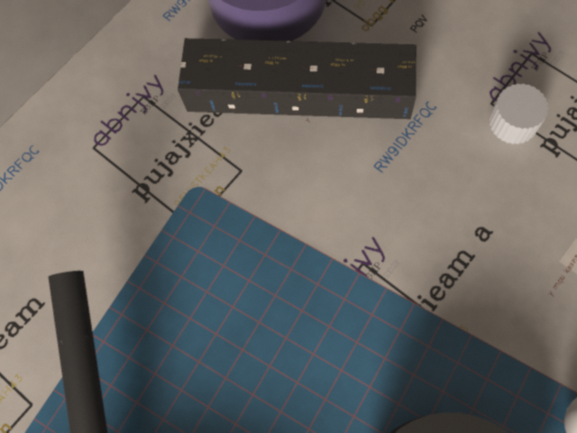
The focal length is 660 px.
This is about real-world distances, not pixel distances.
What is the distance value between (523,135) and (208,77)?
24.4 centimetres

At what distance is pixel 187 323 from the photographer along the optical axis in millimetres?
480

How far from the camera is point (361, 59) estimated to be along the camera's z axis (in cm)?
49.9

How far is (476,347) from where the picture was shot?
461 mm

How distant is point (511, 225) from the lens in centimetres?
48.8

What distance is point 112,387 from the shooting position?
46.9 cm

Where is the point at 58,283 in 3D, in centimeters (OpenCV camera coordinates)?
(-14.5, 4.2, 41.8)

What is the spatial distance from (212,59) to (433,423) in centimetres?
30.7

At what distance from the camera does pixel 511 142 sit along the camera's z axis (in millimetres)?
507

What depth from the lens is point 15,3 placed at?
138.1cm

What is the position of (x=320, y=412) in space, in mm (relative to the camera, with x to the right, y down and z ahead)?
(22, 136, 454)

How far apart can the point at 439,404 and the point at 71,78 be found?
1.276 ft

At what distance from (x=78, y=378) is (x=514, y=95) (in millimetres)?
366

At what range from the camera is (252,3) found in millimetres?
509

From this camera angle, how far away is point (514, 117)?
0.487 metres

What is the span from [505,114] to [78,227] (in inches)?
13.21

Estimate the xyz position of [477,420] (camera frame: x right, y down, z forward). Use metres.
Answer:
(0.116, 0.125, 0.400)
